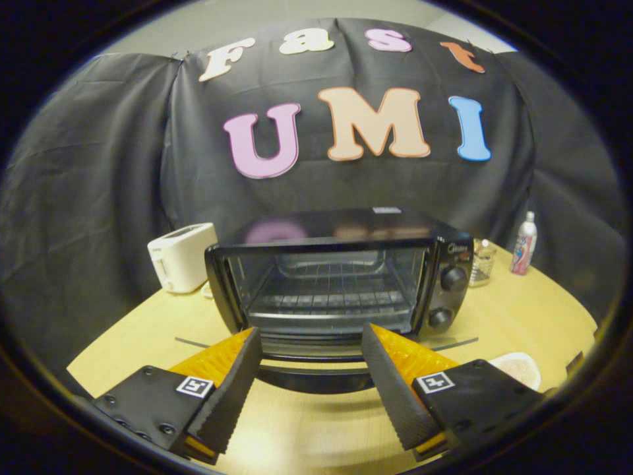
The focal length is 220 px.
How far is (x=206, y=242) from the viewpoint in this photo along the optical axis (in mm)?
562

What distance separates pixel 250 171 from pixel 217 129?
0.841 feet

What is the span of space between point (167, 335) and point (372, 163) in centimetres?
75.7

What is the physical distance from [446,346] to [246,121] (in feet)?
2.997

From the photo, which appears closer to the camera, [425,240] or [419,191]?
[425,240]

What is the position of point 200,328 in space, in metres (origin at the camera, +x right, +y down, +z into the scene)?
(-0.212, 0.186, 0.319)

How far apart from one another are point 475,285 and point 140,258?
3.648 feet

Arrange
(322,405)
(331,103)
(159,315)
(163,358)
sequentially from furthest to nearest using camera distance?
(331,103), (159,315), (163,358), (322,405)

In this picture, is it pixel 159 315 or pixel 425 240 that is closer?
pixel 425 240

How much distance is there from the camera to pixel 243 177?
28.37 inches

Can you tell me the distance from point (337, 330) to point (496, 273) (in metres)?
0.508

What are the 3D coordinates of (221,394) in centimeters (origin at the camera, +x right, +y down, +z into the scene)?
(-3.8, 7.1, 5.7)

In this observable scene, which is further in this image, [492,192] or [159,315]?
[492,192]

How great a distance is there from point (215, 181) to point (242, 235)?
59.4 cm

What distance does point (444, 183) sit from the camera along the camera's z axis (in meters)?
0.641

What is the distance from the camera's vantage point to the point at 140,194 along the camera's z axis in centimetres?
63.9

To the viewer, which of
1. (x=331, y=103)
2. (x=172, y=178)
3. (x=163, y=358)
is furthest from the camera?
(x=172, y=178)

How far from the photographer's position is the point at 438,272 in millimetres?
221

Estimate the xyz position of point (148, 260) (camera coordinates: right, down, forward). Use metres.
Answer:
(-0.684, 0.099, 0.677)

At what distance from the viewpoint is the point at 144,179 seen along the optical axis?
2.107 ft

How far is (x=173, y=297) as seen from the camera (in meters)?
0.412

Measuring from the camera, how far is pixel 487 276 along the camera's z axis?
1.310 feet

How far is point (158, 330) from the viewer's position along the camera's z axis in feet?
0.952
